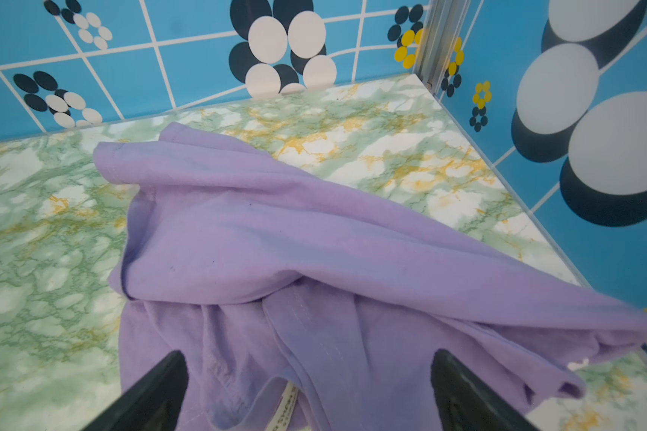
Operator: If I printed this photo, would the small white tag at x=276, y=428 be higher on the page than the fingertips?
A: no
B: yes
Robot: A
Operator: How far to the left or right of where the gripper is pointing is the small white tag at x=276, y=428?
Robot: left by 1.6 cm
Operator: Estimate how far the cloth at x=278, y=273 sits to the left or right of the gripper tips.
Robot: left by 1.6 cm
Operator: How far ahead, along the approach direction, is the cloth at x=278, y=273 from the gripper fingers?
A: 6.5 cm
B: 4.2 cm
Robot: A
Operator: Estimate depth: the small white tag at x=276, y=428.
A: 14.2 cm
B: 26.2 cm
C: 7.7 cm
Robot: A
